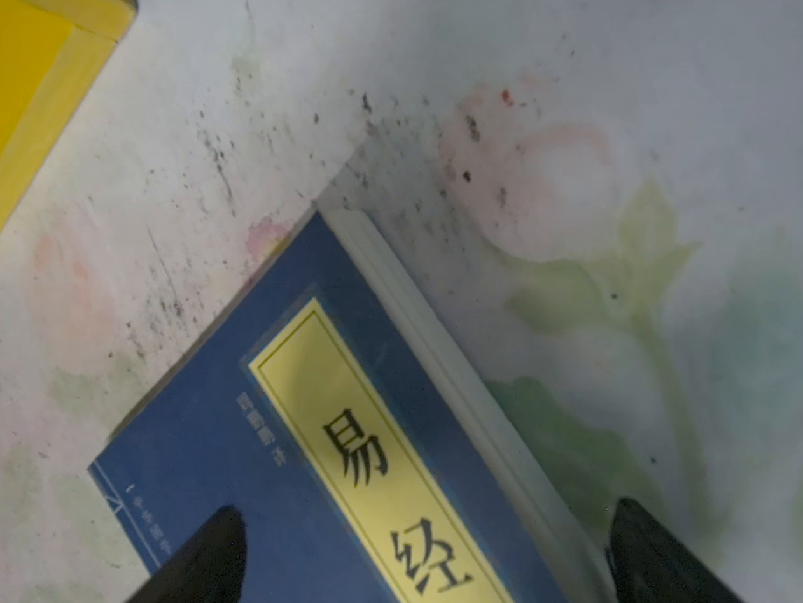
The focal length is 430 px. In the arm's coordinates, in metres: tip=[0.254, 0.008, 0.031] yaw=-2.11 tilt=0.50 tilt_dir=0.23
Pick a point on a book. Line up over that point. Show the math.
Book: pixel (326, 419)
Going straight down, the gripper lands at: (416, 522)
Gap right in the picture ≈ -0.024 m
Gap up in the picture ≈ 0.018 m
Picture right, in the arm's axes = (cos(yaw), sin(yaw)) = (cos(-2.11), sin(-2.11)) = (-0.513, -0.858)
Picture up, in the arm's axes = (-sin(yaw), cos(yaw)) = (0.858, -0.513)
Move = gap right × picture right + gap up × picture up = -0.024 × (-0.513, -0.858) + 0.018 × (0.858, -0.513) = (0.028, 0.011) m
Goal = tip + move = (0.254, 0.008) + (0.028, 0.011) = (0.282, 0.019) m
Distance to move = √(0.028² + 0.011²) = 0.030 m
Lined up before moving (within 0.02 m)? 0.030 ≥ 0.02, so no
